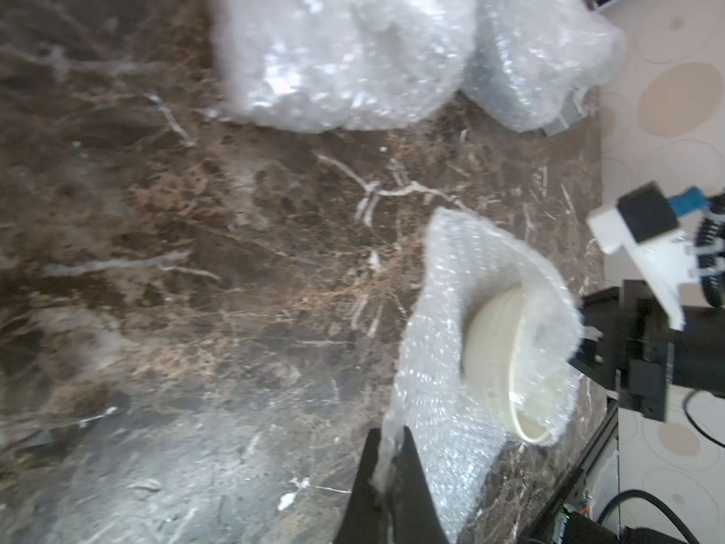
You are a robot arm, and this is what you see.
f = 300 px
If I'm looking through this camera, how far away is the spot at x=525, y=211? 13.7 in
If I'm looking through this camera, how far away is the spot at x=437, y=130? 10.1 in
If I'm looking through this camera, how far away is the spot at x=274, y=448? 7.1 in
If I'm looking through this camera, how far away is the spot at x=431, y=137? 9.9 in
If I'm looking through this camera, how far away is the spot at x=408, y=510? 2.5 in
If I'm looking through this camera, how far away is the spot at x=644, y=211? 7.5 in
